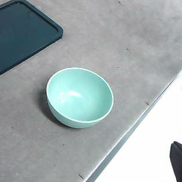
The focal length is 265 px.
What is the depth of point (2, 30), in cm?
59.3
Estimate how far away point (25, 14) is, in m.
0.643
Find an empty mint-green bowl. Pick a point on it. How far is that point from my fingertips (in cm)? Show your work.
Where the fingertips would meet: at (75, 150), depth: about 12.3 cm
Empty mint-green bowl: at (79, 96), depth: about 51.9 cm
Forward = object depth - fingertip depth = 51.9 - 12.3 = 39.6 cm
Right of the fingertips: about 1.3 cm
Down from the fingertips: about -0.9 cm
Total distance = sqrt(forward^2 + right^2 + down^2) = sqrt(39.6^2 + 1.3^2 + (-0.9)^2) = 39.6 cm
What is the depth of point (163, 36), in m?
0.715
